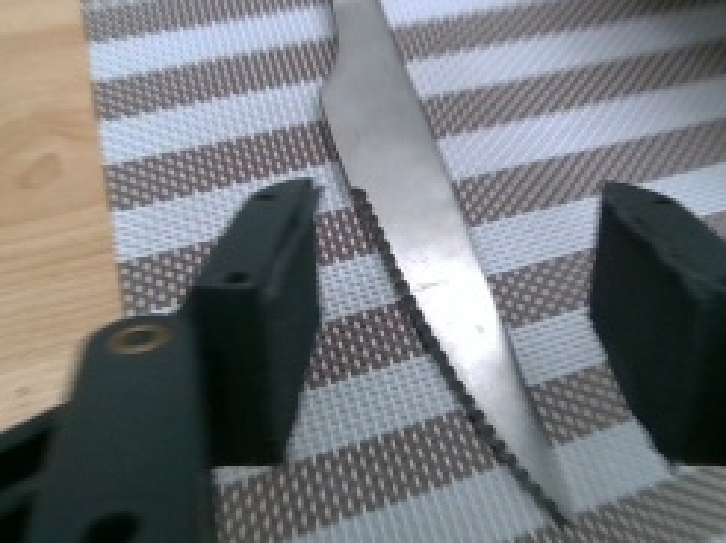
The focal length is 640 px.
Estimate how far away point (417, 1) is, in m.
0.160
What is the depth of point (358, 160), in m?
0.135
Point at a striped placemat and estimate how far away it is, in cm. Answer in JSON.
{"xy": [609, 69], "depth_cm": 15.5}
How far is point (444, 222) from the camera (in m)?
0.130
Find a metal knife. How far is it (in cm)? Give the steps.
Location: (379, 128)
Edges: (372, 226), (451, 195)
Apparent size = sqrt((451 - 372)**2 + (226 - 195)**2) = 85 px
Physical size ~ 1.8 cm
Distance = focal length * physical size / apparent size = 640 * 1.8 / 85 = 13.6 cm
